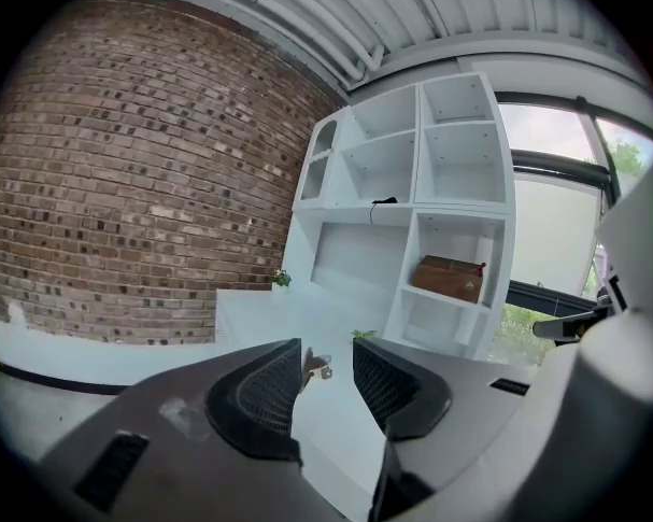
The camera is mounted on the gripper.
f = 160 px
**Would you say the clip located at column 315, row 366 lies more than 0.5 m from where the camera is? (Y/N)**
N

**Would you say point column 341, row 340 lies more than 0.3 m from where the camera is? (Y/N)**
Y

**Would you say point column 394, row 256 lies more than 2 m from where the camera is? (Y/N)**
N

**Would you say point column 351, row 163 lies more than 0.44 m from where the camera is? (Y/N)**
Y

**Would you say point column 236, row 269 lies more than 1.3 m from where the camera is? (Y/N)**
N

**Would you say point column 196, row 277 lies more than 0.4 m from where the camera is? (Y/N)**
Y

